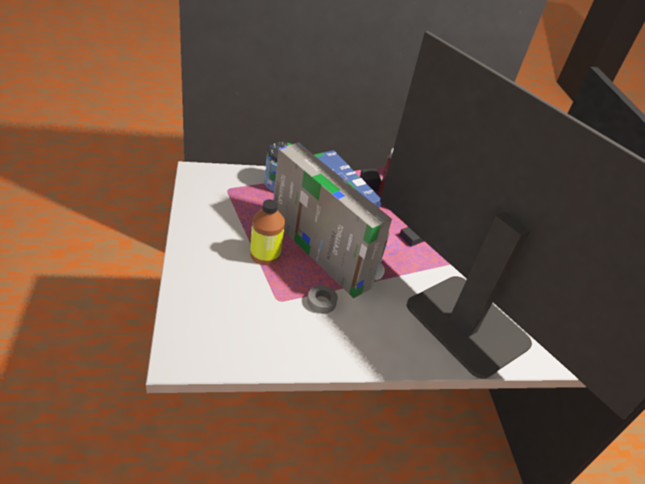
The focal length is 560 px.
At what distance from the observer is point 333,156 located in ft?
4.552

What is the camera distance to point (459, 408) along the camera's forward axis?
1729 millimetres

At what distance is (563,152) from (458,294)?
16.73 inches

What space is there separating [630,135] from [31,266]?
1.823 m

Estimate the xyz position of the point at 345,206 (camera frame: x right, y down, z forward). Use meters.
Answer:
(0.043, -0.067, 1.044)

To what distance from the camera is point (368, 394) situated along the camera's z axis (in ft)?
5.642

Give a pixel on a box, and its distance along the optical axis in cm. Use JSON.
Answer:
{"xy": [330, 219], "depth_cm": 109.8}

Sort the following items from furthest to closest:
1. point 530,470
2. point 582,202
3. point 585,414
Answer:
point 530,470, point 585,414, point 582,202

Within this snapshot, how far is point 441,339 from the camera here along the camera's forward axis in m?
1.077

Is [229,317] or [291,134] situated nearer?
[229,317]

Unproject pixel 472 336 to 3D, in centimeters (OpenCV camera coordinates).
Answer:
(29.4, 18.5, 109.3)

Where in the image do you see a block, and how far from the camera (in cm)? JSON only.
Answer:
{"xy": [371, 178], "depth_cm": 138.2}

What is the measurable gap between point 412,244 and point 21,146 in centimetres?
189.8

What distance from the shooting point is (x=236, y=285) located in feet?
3.670

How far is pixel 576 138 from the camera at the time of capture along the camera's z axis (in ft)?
2.646

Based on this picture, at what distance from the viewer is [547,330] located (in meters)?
0.962

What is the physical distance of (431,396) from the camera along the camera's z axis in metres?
1.747

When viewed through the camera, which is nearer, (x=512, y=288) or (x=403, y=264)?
(x=512, y=288)

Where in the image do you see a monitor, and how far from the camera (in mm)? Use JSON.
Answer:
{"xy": [522, 227], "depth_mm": 926}

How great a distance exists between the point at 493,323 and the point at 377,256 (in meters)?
0.277
